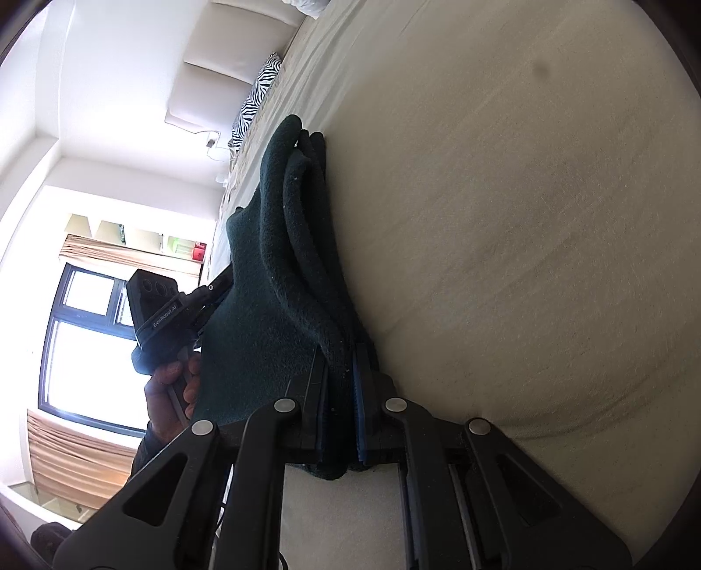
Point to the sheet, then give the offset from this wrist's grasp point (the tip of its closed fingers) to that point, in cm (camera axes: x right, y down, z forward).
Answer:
(504,241), offset (5.1, -5.0, -5.3)

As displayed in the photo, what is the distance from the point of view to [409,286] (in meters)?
0.11

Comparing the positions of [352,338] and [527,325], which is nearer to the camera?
[527,325]

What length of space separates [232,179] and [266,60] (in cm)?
76.5

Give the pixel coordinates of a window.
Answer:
[88, 342]

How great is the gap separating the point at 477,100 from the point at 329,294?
11.5 centimetres

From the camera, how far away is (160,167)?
1770mm

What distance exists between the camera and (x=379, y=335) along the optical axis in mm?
124

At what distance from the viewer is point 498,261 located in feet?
0.25

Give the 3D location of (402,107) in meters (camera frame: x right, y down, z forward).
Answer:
(0.035, -0.105, 0.136)

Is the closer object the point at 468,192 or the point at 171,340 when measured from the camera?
the point at 468,192

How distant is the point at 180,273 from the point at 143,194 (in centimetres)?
93.3

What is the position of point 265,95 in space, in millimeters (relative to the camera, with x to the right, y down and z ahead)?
(-398, -935, 1088)

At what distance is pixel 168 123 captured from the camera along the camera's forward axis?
54.69 inches

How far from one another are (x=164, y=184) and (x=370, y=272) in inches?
96.05

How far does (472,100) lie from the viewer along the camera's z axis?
0.300ft

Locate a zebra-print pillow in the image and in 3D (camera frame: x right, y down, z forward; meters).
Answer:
(256, 97), at (-0.456, -0.958, 1.115)

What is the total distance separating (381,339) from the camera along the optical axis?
0.401 ft

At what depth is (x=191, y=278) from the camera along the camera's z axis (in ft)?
7.97

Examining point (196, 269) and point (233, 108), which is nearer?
point (233, 108)
